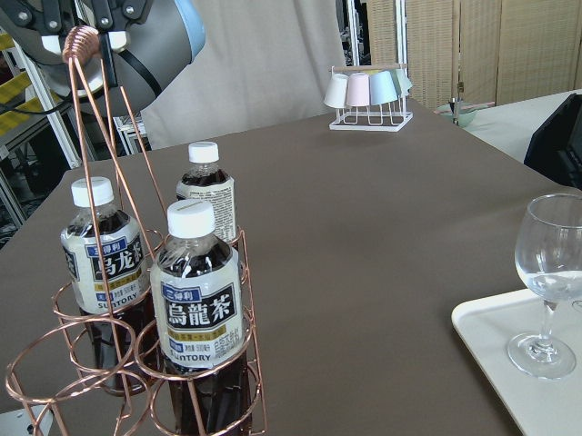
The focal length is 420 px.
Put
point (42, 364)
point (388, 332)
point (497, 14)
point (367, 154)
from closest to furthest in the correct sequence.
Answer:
1. point (388, 332)
2. point (42, 364)
3. point (367, 154)
4. point (497, 14)

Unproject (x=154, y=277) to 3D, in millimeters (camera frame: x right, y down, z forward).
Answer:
(-96, 42, 291)

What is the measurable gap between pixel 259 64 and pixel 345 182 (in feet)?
3.880

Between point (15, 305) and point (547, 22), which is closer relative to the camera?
point (15, 305)

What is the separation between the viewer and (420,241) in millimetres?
731

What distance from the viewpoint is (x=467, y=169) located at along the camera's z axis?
93.2 cm

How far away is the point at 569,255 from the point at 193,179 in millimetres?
373

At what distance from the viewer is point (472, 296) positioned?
0.594 meters

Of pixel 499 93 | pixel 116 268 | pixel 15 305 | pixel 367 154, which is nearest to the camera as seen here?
pixel 116 268

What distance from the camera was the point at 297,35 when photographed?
6.250 ft

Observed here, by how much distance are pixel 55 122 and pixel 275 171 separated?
765mm

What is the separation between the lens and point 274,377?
20.93 inches

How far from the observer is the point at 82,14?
31.5cm

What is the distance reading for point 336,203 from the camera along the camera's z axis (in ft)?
2.970

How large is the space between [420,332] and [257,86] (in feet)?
5.469

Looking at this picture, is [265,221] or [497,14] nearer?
[265,221]

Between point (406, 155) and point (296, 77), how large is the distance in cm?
109.4

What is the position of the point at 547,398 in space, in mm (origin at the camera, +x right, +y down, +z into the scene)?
(270, 192, 442)

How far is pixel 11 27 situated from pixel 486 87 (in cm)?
217.5

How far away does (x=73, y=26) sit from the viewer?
304mm

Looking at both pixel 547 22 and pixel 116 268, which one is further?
pixel 547 22

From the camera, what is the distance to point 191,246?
28.6cm

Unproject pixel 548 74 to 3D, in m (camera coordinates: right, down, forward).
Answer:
(1.297, -0.717, 2.118)
